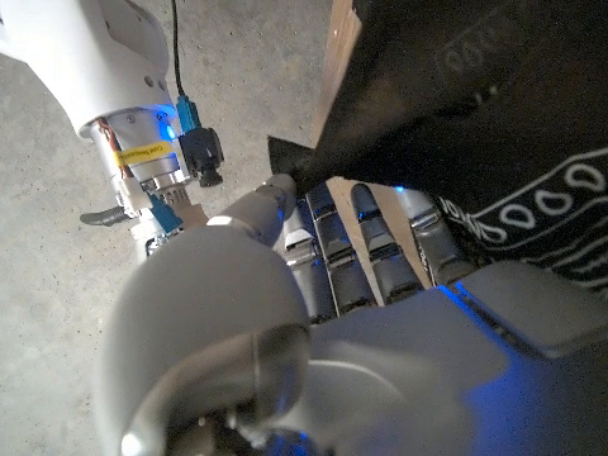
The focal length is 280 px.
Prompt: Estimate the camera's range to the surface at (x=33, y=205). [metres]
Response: About 0.732 metres

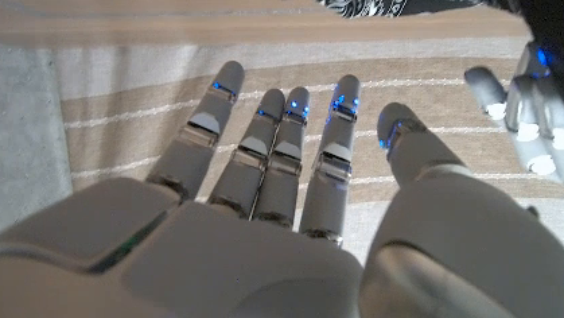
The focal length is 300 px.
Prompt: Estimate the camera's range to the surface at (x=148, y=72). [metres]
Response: About 0.733 metres

